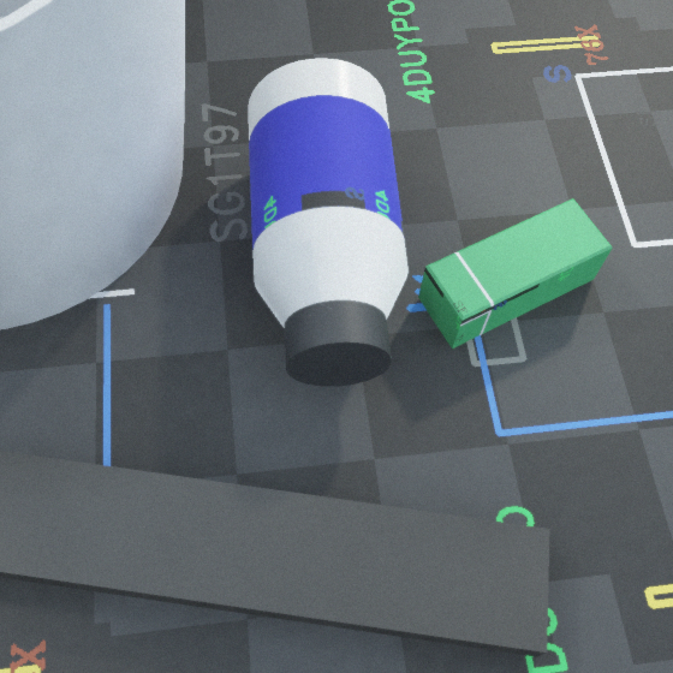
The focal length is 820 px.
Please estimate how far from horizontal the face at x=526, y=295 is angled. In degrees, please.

89°.

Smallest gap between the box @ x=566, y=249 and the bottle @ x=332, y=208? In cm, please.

0.6 cm.

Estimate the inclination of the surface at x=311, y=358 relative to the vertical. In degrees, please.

0°.

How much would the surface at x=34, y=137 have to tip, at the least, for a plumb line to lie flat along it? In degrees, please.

6°.

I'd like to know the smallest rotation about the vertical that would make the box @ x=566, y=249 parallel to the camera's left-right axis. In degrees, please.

28°.

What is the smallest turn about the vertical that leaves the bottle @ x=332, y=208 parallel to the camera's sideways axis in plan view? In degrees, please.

86°.

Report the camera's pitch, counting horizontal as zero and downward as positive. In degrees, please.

63°.

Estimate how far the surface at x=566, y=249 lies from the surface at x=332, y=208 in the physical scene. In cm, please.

7.8 cm.

